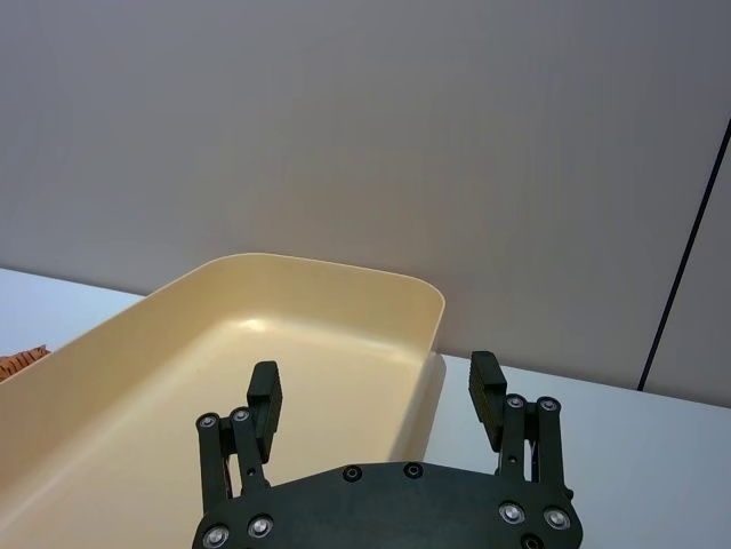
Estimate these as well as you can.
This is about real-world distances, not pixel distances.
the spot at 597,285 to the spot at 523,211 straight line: 4 inches.
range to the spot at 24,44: 18 inches.
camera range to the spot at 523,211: 15 inches.
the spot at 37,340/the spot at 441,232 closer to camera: The spot at 441,232.
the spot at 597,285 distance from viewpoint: 15 inches.
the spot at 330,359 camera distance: 17 inches.
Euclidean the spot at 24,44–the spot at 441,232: 18 inches.
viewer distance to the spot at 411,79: 14 inches.
